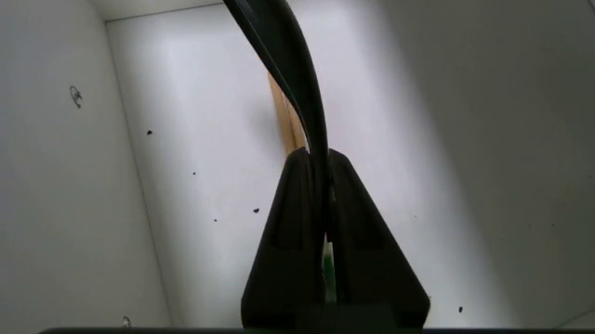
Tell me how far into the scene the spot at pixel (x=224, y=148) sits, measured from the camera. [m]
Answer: 0.188
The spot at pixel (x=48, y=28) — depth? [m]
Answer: 0.127
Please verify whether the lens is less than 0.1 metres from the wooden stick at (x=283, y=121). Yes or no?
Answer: No
